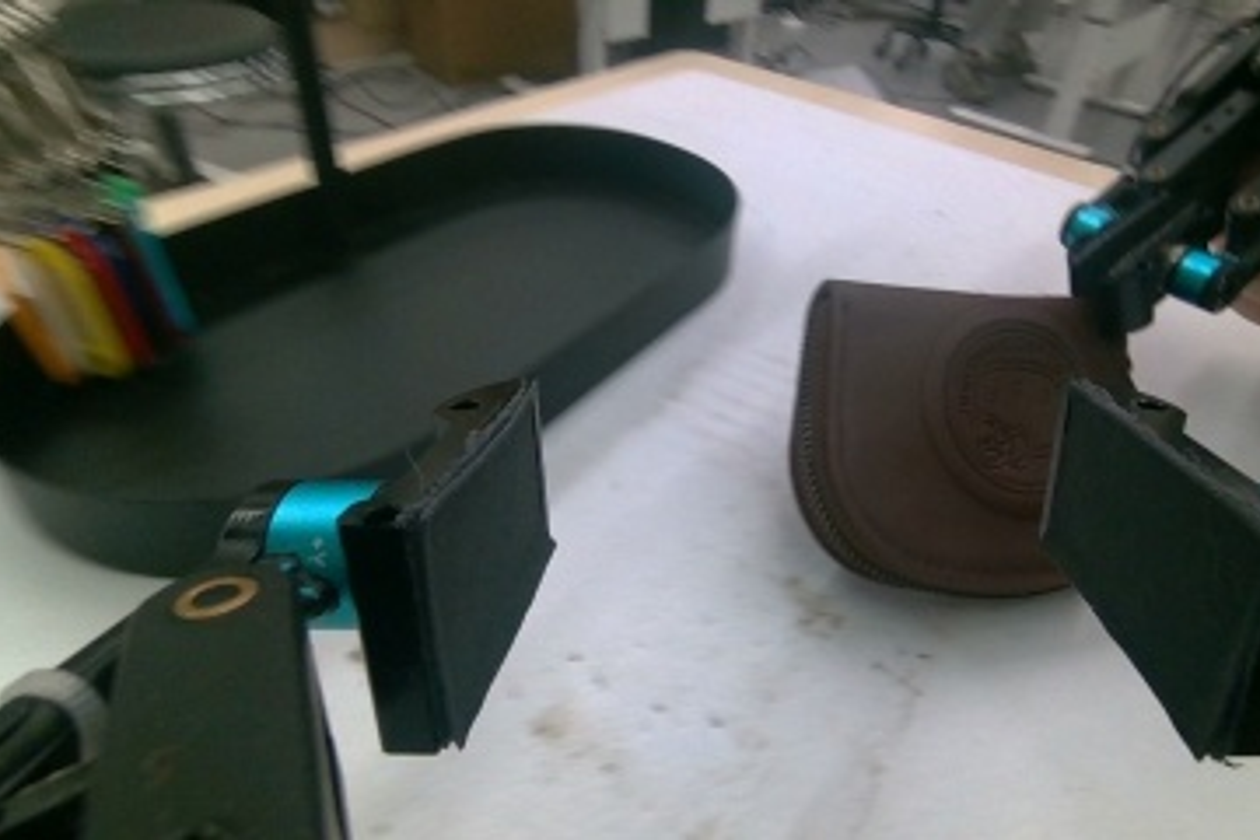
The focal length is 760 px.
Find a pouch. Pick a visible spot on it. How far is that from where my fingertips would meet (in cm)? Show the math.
Where the fingertips would meet: pixel (793, 470), depth ~ 11.4 cm
Pouch: pixel (932, 442), depth ~ 20.5 cm
Forward = object depth - fingertip depth = 20.5 - 11.4 = 9.1 cm
Right of the fingertips ~ 4.5 cm
Down from the fingertips ~ -0.1 cm
Straight-line distance = sqrt(forward**2 + right**2 + down**2) = sqrt(9.1**2 + 4.5**2 + (-0.1)**2) = 10.2 cm
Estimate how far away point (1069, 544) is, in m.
0.100
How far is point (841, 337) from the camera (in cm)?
21.0
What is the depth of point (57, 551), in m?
0.200
